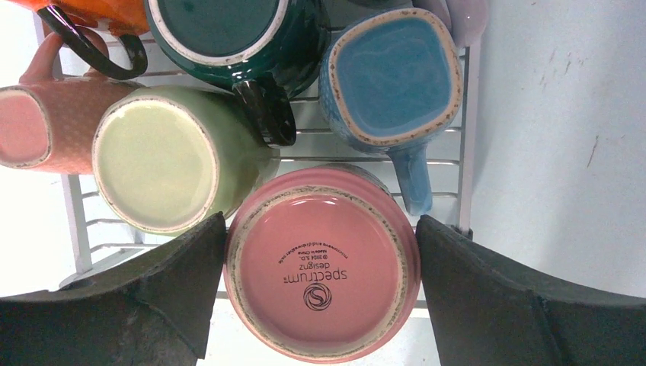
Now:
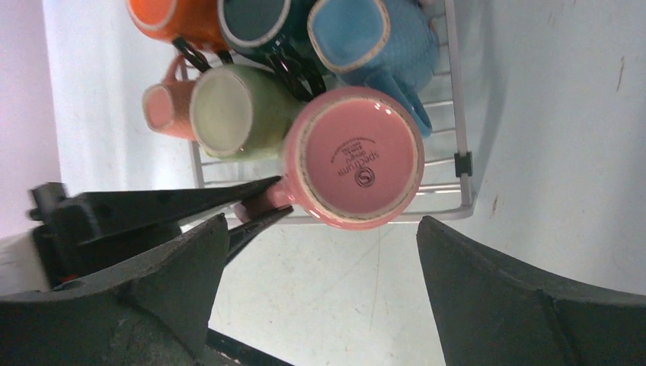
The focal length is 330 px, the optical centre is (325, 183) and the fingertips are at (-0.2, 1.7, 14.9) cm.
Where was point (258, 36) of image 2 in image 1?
[223, 52]
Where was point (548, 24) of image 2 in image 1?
[539, 86]
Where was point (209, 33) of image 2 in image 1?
[109, 4]
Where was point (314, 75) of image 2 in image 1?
[281, 104]
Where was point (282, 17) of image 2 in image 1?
[268, 32]
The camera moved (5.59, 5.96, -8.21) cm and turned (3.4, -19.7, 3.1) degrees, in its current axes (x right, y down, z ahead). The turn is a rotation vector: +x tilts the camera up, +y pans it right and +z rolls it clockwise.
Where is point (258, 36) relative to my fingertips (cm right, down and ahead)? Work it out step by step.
Match in image 1: (223, 52)
Lens distortion: small
With the camera's turn undone = (223, 52) rotated by (-3.4, 19.7, -3.1) degrees = (334, 82)
Parallax in x = 334 − 258 = 76 px
Pixels from centre = 334 − 325 = 9 px
Depth = (focal length × move right − pixels from centre × move ahead) / parallax = (330 × 5.59 − 9 × (-8.21)) / 76 = (1844.7 − (-73.89)) / 76 = 1918.59 / 76 = 25.2 cm
Right of the camera = (x − centre x) × depth / focal length = (258 − 325) × 25.2 / 330 = -5.1 cm
Down from the camera = (y − centre y) × depth / focal length = (36 − 183) × 25.2 / 330 = -11.2 cm
Offset = (right, down, depth) − fingertips = (-5.1, -11.2, 25.2) − (-0.2, 1.7, 14.9) = (-4.9, -12.9, 10.3) cm
Between the fingers? no
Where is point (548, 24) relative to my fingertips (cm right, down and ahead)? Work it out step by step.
Match in image 1: (539, 86)
Lens distortion: small
With the camera's turn undone = (539, 86) rotated by (-3.4, 19.7, -3.1) degrees = (741, 56)
Parallax in x = 741 − 548 = 193 px
Pixels from centre = 741 − 325 = 416 px
Depth = (focal length × move right − pixels from centre × move ahead) / parallax = (330 × 5.59 − 416 × (-8.21)) / 193 = (1844.7 − (-3415.36)) / 193 = 5260.06 / 193 = 27.3 cm
Right of the camera ≈ 18.7 cm
Down from the camera ≈ -13.4 cm
Offset = (right, down, depth) − fingertips = (18.7, -13.4, 27.3) − (-0.2, 1.7, 14.9) = (18.9, -15.1, 12.4) cm
Between the fingers? no
